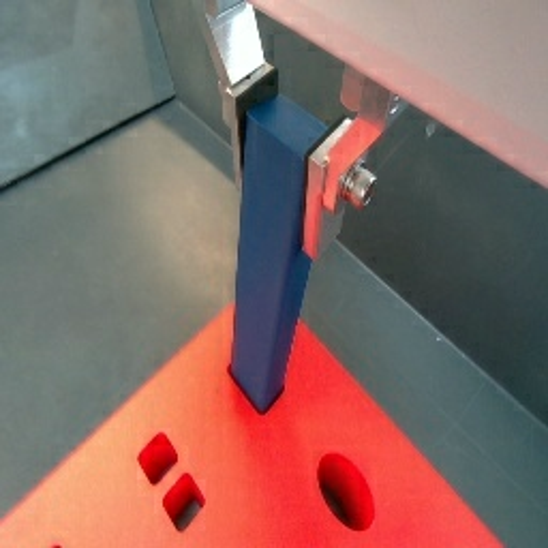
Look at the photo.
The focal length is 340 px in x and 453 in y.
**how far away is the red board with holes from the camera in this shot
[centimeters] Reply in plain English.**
19 cm, roughly.

